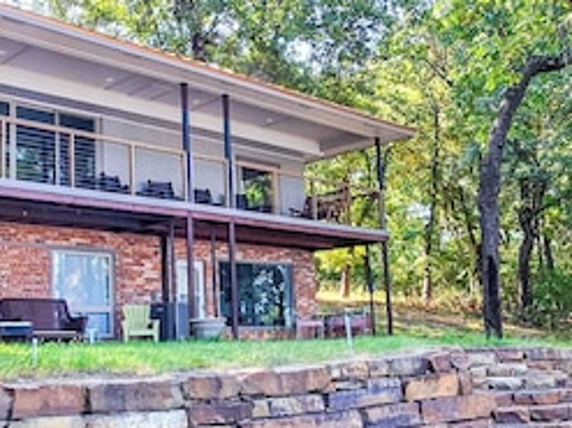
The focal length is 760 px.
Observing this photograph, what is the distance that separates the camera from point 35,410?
3.61m

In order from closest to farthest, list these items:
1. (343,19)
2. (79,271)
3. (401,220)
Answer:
(79,271) < (343,19) < (401,220)

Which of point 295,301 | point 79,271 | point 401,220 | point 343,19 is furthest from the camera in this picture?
point 401,220

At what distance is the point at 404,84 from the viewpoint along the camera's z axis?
21002 mm

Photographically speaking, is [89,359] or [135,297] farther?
[135,297]

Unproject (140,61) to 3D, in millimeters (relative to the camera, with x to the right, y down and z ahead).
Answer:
(-2161, -2240, 11084)

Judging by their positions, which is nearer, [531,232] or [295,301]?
[295,301]

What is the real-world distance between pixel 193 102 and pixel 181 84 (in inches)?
63.0

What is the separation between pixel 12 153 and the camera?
1012 cm

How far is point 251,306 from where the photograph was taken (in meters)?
15.2

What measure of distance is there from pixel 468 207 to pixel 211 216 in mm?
13403

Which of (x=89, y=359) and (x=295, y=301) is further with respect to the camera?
(x=295, y=301)

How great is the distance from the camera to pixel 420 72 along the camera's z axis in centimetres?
2029

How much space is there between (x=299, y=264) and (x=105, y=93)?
18.8 ft

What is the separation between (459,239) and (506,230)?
1631 mm

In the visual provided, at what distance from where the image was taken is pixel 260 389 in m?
4.81

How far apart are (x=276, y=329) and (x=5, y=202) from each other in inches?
263

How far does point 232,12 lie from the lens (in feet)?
63.0

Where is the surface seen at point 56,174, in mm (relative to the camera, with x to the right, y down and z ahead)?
(-3289, -564, 10604)

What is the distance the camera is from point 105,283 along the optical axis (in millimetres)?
12556

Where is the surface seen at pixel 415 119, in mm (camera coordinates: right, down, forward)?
(3524, -2611, 21702)

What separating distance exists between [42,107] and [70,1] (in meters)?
7.93

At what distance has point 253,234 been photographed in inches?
561
